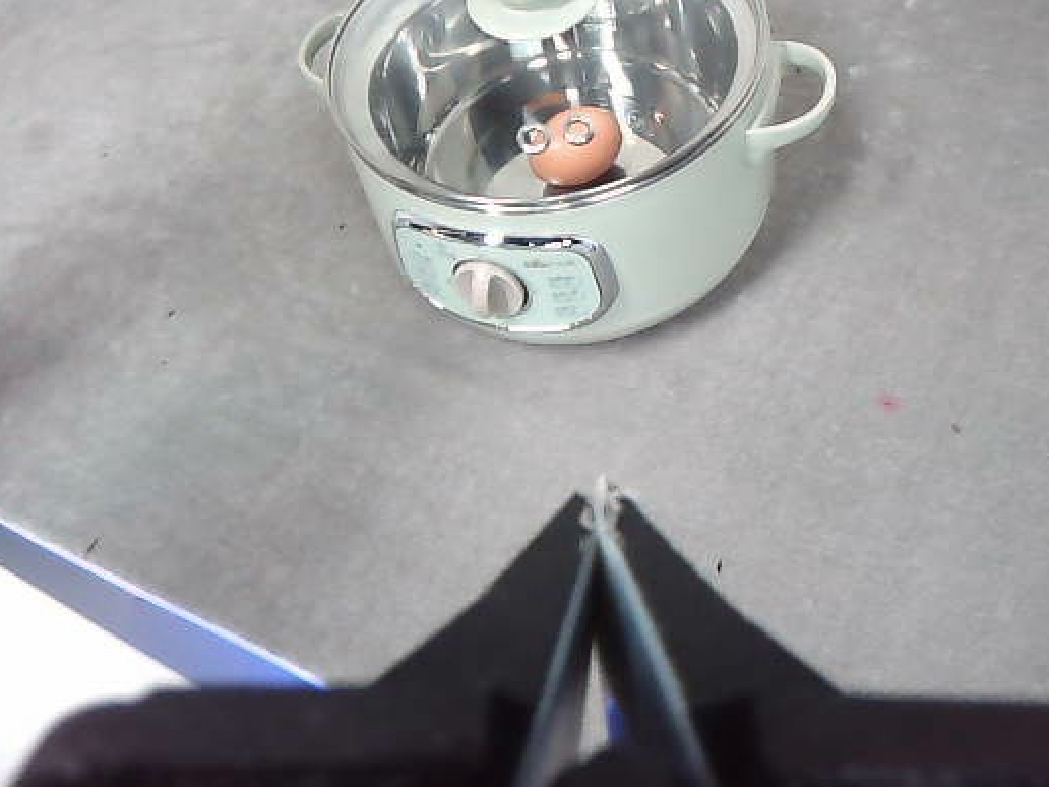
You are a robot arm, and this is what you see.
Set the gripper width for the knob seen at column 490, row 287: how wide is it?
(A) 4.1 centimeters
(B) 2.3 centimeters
(A) 4.1 centimeters
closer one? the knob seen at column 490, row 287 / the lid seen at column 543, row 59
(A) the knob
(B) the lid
(A) the knob
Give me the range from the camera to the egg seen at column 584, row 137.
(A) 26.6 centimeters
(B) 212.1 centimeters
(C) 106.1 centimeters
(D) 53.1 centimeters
(D) 53.1 centimeters
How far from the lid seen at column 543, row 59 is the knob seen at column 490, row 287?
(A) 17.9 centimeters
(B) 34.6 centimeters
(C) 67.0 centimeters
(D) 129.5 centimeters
(A) 17.9 centimeters
